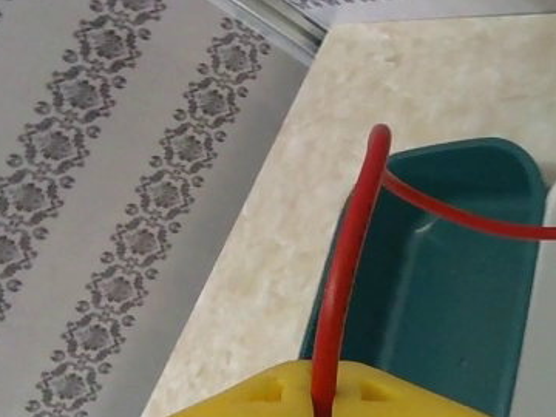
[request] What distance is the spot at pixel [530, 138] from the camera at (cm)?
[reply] 40.8 cm.
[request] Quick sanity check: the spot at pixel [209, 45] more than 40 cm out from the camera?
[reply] Yes.
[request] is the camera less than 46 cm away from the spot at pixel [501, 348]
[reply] Yes.
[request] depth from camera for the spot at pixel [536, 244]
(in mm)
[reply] 295 mm.
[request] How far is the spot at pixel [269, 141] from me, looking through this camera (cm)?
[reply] 75.7 cm.
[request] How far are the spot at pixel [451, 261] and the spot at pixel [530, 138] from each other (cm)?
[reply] 10.1 cm.
